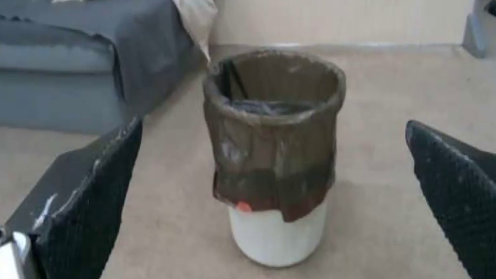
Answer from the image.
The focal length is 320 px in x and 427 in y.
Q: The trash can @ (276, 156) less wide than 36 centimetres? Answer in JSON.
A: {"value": true}
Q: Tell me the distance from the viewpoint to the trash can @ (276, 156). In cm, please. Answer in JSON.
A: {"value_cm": 49.1}
